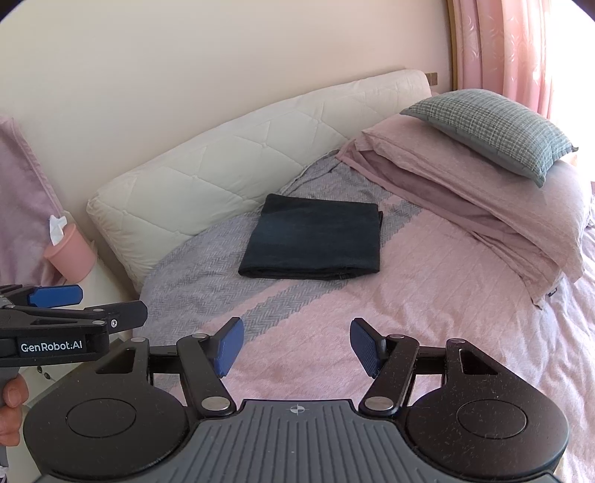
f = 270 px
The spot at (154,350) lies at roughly 8.3 cm from the camera.
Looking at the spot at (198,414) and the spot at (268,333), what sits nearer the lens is the spot at (198,414).
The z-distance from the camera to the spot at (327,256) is 60.3 cm.
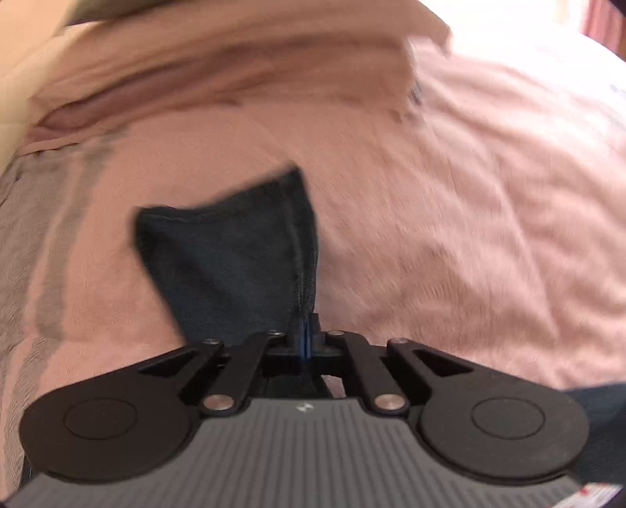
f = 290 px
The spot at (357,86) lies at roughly 28.4 cm from the camera.
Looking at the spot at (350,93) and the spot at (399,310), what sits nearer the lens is the spot at (399,310).
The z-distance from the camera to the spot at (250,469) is 4.1 cm.
